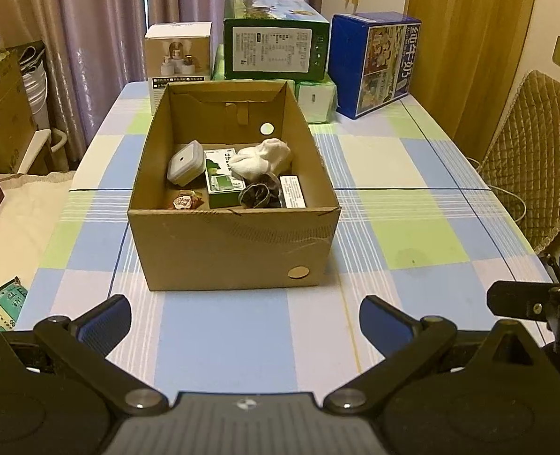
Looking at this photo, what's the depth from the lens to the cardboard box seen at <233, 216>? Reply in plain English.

I'd say 33.0 cm.

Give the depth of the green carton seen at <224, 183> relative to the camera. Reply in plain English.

51.0 cm from the camera.

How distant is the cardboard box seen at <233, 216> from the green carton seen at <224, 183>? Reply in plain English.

approx 19.2 cm

